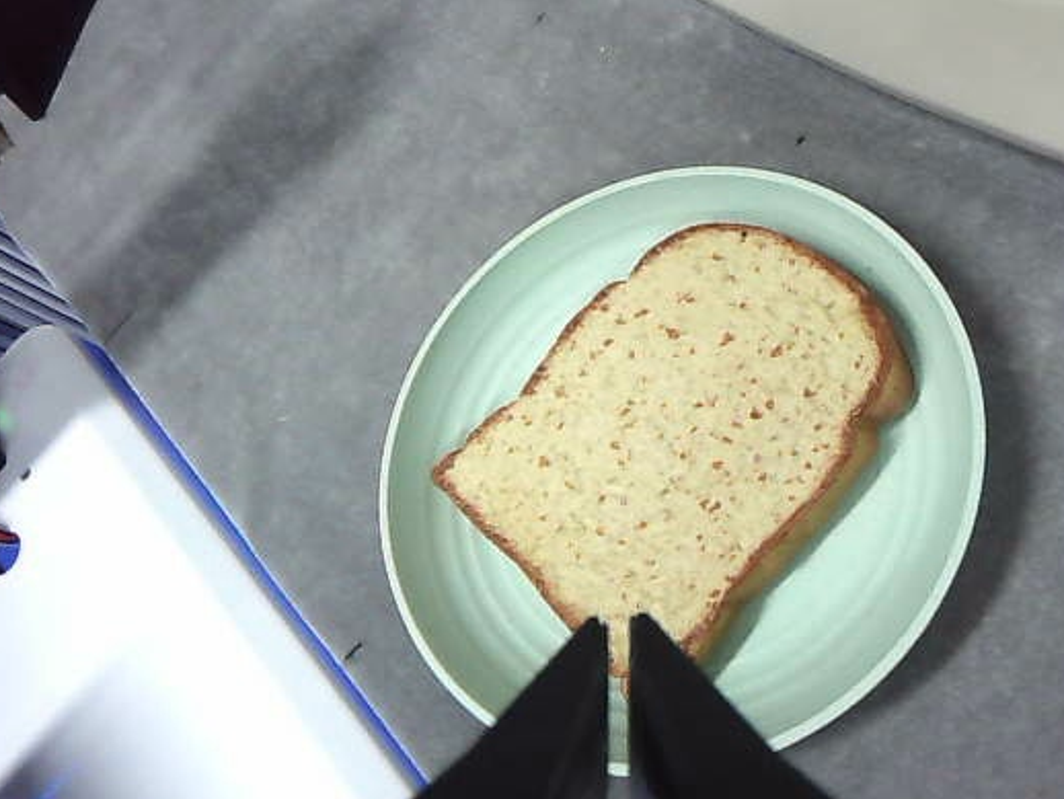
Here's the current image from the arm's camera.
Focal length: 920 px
Question: Any idea how wide the bread is?
A) 0.063 m
B) 0.138 m
Answer: B

Question: How far away from the viewer does the bread sit?
A) 0.198 m
B) 0.293 m
Answer: B

Question: Give an estimate of the distance between the bread at pixel [695, 422] and the plate at pixel [824, 637].
A) 0.042 m
B) 0.076 m
C) 0.024 m
Answer: B

